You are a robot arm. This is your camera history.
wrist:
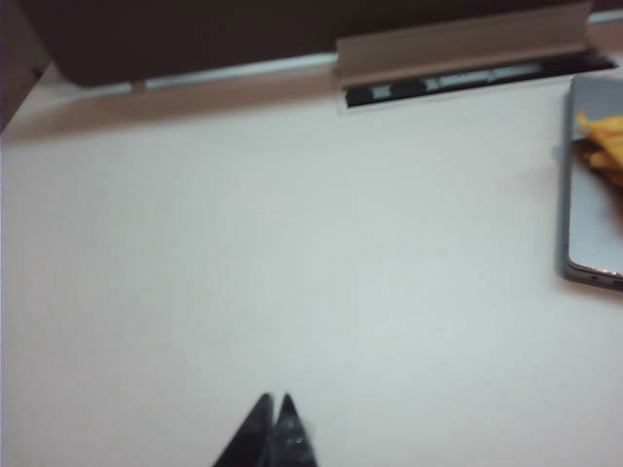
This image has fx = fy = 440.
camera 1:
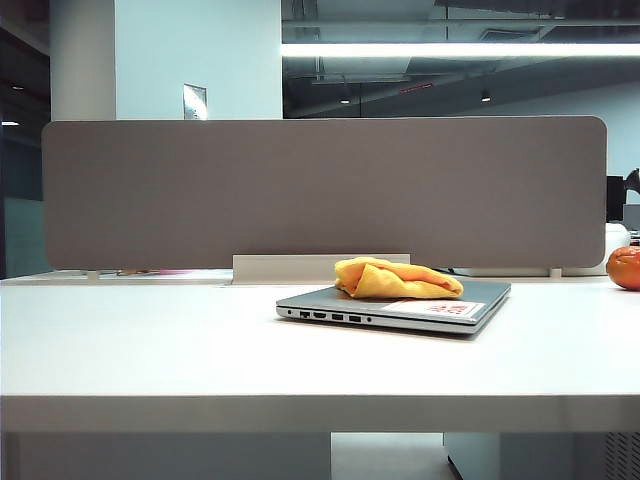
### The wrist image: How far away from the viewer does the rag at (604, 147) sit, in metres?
0.426

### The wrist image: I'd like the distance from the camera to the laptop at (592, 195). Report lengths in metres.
0.421

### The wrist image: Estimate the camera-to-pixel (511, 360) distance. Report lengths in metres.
0.336

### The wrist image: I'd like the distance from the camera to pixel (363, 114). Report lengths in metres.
0.597

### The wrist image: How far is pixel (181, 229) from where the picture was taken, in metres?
0.480

